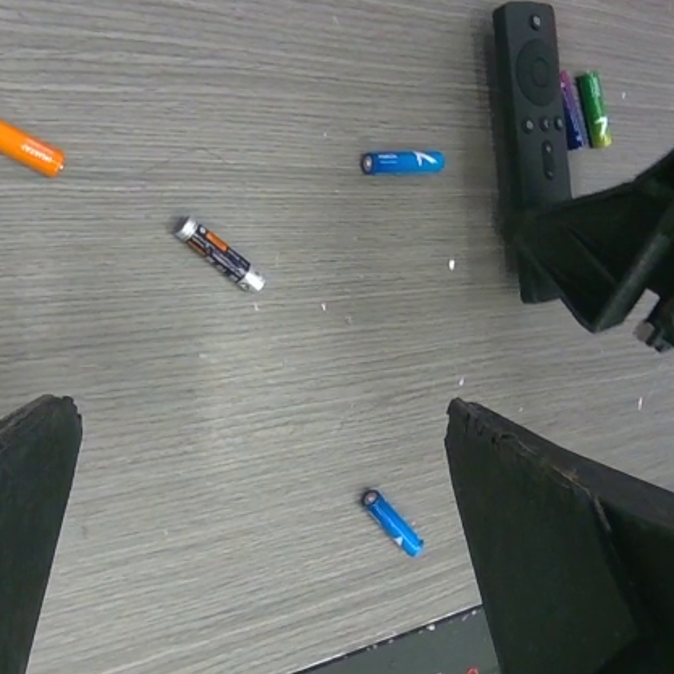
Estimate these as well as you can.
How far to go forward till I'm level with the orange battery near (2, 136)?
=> 11.2cm
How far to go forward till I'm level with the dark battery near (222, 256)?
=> 11.0cm
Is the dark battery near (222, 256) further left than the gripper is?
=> yes
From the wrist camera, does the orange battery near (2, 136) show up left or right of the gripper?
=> left
